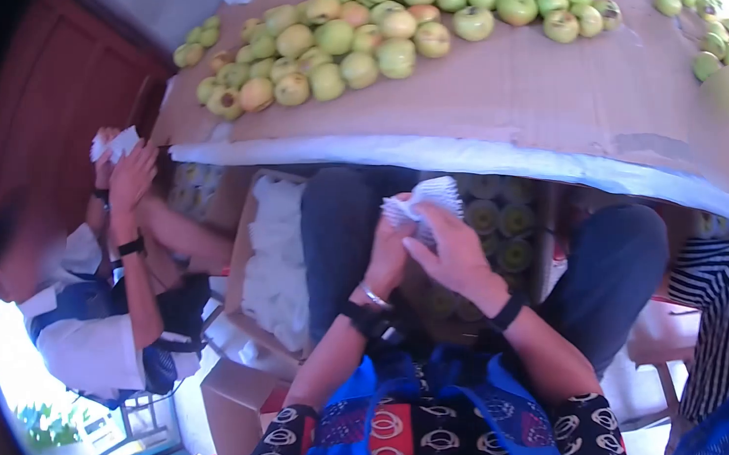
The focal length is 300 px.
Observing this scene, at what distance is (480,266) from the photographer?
345 millimetres

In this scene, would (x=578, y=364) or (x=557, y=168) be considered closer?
(x=578, y=364)

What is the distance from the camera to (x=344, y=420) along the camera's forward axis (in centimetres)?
25.8

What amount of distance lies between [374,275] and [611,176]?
36.1 cm

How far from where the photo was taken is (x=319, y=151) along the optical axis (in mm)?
483

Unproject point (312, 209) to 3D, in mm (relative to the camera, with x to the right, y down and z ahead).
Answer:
(-75, -25, 425)

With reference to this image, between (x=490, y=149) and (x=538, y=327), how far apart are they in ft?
0.818

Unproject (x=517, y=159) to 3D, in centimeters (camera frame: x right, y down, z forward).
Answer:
(20.8, -9.5, 37.0)

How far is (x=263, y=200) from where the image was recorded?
28.85 inches

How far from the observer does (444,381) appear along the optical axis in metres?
0.323

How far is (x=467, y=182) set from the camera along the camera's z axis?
2.256 ft

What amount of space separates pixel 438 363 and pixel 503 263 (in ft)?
1.249

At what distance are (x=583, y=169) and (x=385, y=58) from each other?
33.2 centimetres

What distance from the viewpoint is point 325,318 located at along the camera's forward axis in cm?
40.9

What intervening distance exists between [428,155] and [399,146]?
0.047 m

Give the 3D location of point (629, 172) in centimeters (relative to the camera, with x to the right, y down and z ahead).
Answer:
(36.9, -8.0, 29.8)

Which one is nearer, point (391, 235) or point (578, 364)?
point (578, 364)

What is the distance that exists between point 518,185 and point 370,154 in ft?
1.314

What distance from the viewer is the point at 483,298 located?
0.335m

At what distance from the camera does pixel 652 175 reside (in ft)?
0.924
